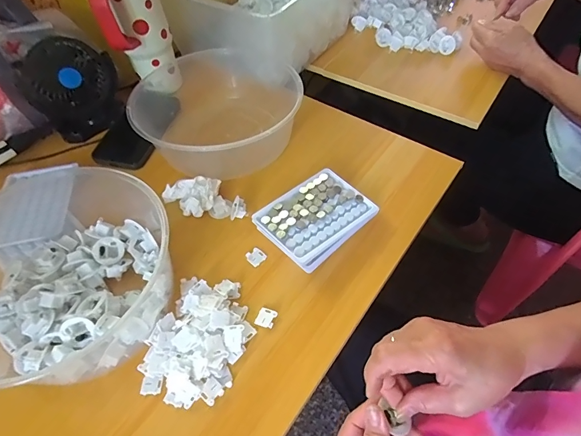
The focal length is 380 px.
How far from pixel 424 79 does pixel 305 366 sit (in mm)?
617

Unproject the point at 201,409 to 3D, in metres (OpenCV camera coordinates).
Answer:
(-0.084, 0.184, 0.369)

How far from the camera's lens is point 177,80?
0.677 metres

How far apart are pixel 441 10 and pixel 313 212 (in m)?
0.634

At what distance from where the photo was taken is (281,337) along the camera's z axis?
40.6 cm

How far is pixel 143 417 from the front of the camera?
0.374 m

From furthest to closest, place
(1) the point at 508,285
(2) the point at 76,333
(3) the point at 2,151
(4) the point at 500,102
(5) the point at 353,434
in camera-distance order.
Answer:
(1) the point at 508,285, (4) the point at 500,102, (3) the point at 2,151, (2) the point at 76,333, (5) the point at 353,434

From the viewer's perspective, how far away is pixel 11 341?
40.5cm

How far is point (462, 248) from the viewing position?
1064mm

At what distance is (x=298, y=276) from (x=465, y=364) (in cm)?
21.0

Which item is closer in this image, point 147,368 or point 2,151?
point 147,368

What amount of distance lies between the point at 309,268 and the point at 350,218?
84 mm

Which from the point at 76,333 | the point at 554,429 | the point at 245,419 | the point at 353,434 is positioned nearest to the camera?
the point at 554,429

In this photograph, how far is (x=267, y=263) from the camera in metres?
0.460

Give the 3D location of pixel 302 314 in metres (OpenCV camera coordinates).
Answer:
(0.014, 0.106, 0.417)

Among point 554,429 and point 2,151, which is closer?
point 554,429

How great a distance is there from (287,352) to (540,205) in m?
0.565

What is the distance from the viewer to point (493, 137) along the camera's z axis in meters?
0.685

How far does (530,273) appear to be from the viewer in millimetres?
810

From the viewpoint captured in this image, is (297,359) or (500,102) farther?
(500,102)

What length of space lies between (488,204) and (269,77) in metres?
0.496

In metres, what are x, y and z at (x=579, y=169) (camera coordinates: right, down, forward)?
(0.477, -0.080, 0.592)

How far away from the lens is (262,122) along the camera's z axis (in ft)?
2.038
